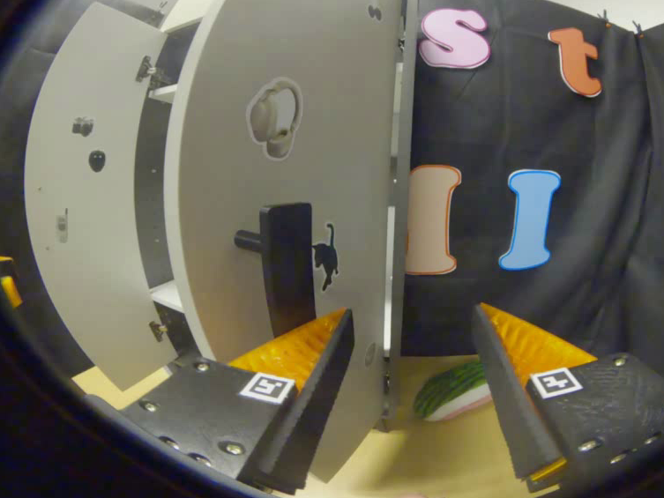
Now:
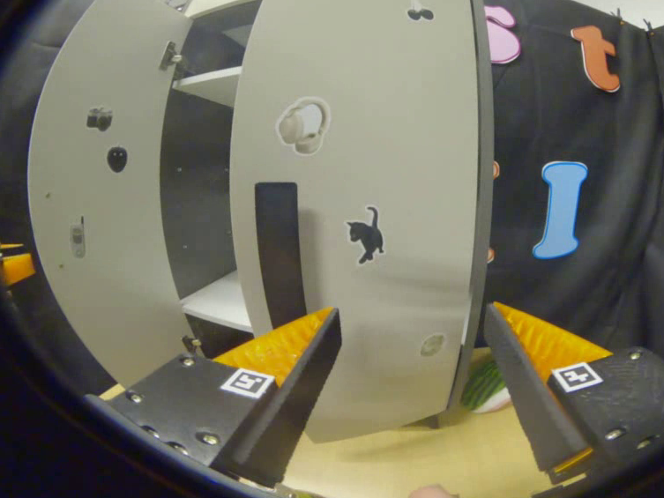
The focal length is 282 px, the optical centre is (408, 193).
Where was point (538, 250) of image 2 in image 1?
[504, 261]
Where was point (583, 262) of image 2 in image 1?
[554, 274]
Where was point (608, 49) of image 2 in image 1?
[590, 52]
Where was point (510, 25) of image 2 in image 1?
[480, 28]
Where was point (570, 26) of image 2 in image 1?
[548, 28]
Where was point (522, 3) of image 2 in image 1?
[497, 6]
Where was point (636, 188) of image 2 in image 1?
[616, 198]
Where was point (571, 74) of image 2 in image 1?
[546, 78]
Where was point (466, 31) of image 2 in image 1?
[391, 32]
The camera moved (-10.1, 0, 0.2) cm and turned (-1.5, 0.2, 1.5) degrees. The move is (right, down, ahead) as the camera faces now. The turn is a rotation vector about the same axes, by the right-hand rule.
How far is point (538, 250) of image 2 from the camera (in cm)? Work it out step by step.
In image 1: (504, 261)
Lens distortion: too large to triangulate
Depth by eye ~ 71.7 cm
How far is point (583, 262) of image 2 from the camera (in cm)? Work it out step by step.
In image 1: (554, 274)
Lens distortion: too large to triangulate
Depth by eye ~ 72.6 cm
